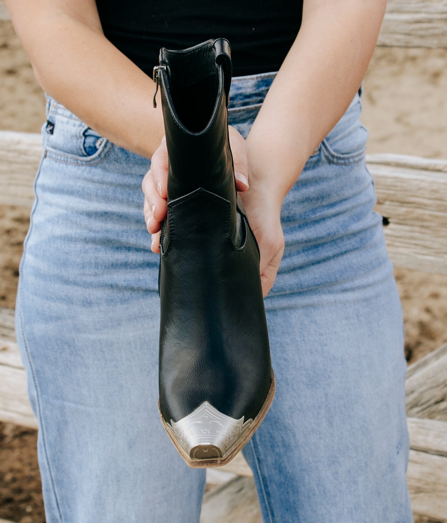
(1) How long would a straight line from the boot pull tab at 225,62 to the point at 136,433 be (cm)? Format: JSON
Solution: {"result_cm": 40.1}
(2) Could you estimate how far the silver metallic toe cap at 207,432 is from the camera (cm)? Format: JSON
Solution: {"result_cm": 67.2}
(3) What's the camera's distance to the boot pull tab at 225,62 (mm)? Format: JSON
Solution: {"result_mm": 691}
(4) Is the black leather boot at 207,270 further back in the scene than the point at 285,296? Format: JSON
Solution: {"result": false}
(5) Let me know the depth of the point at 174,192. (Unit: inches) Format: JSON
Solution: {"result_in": 27.9}
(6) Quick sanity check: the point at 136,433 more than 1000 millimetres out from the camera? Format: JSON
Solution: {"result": false}
